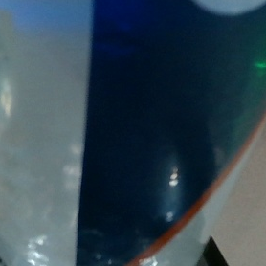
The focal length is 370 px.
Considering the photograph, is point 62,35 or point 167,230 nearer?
point 62,35

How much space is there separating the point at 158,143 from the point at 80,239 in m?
0.03

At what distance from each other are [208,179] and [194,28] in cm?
4.8

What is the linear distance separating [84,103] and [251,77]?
5.4cm

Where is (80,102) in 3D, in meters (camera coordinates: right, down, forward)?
(-0.011, -0.007, 0.078)

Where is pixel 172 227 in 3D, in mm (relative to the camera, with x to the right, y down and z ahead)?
(11, 26, 104)

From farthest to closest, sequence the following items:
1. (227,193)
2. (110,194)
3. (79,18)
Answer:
(227,193) → (110,194) → (79,18)

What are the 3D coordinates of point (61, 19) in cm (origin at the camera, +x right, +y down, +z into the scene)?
(-1.4, -2.2, 7.0)

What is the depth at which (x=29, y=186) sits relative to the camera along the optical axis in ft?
0.30

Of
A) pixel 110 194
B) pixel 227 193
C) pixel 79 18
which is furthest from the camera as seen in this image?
pixel 227 193

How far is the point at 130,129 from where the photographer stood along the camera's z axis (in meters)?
0.08

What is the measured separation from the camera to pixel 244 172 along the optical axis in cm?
16.7

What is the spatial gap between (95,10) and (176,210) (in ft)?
0.19

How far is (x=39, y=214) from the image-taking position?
3.67 inches

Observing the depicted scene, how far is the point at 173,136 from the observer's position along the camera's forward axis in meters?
0.09

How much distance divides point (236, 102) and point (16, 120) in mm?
57

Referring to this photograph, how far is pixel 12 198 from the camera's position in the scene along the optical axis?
93 mm

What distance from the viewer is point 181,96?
84 millimetres

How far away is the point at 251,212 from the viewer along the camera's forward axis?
186mm

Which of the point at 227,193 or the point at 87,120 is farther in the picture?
the point at 227,193

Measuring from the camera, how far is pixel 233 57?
88mm

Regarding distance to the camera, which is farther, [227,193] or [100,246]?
[227,193]
